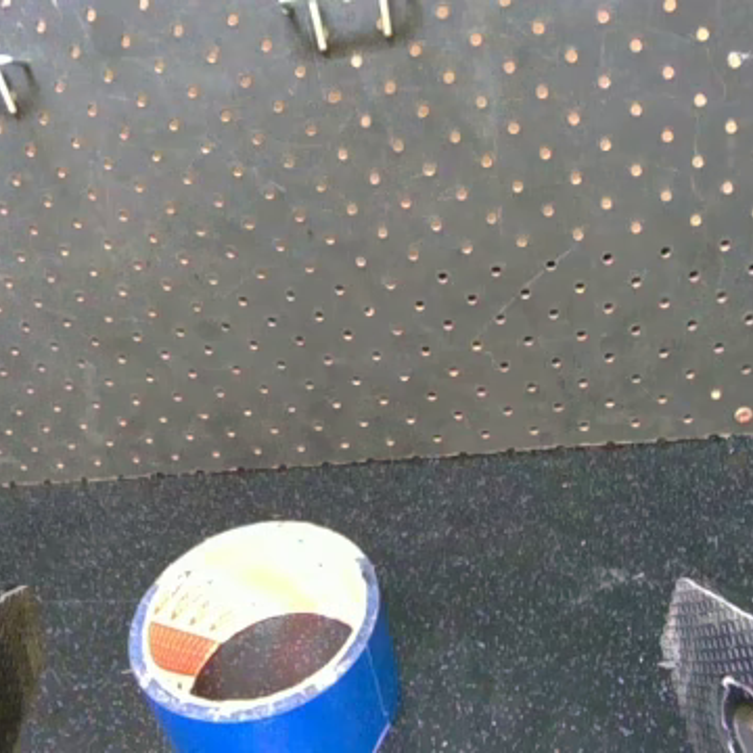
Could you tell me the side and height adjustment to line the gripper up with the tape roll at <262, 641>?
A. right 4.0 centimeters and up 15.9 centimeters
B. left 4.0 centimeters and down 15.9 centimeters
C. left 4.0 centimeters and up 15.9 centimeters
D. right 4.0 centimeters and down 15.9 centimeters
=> B
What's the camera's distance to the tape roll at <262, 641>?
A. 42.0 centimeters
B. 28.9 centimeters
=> B
